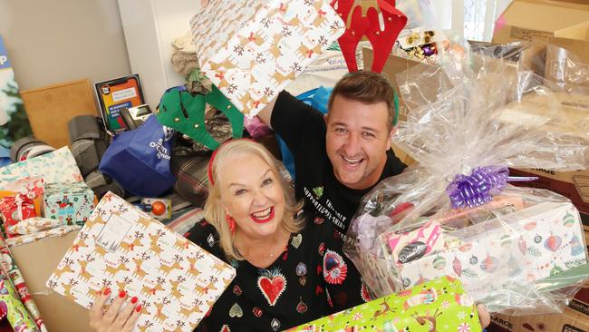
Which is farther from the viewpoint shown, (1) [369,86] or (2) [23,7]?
(2) [23,7]

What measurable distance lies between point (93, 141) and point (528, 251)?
2.38 meters

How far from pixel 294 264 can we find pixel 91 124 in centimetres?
203

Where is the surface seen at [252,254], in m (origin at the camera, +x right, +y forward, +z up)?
(-0.13, 1.51, -0.26)

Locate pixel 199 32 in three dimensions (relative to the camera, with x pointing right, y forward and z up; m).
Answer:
(-0.26, 1.41, 0.37)

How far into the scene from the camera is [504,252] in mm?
1100

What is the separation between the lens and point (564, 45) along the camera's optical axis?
1.71m

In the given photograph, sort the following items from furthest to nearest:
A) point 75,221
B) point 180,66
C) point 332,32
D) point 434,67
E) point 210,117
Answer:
point 180,66 > point 210,117 > point 75,221 > point 434,67 > point 332,32

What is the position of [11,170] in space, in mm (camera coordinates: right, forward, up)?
(-1293, 2322, -23)

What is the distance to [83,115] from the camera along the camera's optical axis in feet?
10.4

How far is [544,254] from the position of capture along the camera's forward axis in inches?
44.0

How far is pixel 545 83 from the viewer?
1.40 meters

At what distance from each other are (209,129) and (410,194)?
4.29ft

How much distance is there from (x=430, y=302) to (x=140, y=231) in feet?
2.23

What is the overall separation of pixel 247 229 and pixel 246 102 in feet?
1.45

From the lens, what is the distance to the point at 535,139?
1.24 m

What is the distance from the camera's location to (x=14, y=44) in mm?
3020

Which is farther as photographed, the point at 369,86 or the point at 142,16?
the point at 142,16

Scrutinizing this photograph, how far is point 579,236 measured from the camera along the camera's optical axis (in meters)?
1.15

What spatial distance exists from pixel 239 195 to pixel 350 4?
0.63 metres

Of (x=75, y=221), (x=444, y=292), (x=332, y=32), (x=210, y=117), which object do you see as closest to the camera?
(x=444, y=292)

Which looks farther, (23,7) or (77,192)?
(23,7)

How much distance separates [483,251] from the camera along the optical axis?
3.59 ft
